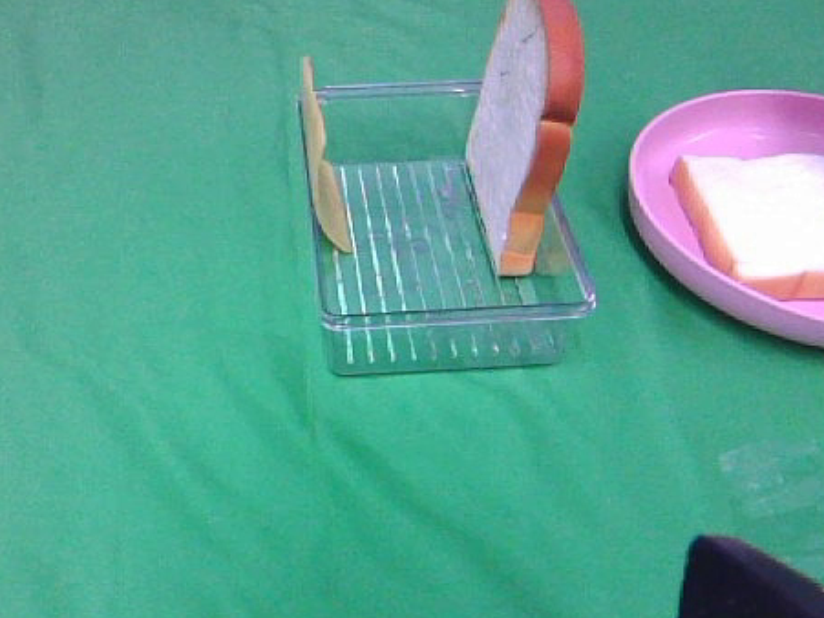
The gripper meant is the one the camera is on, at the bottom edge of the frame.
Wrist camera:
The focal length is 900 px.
How far off is the tray near [380, 330] from the hand's fingertips?

12.8 inches.

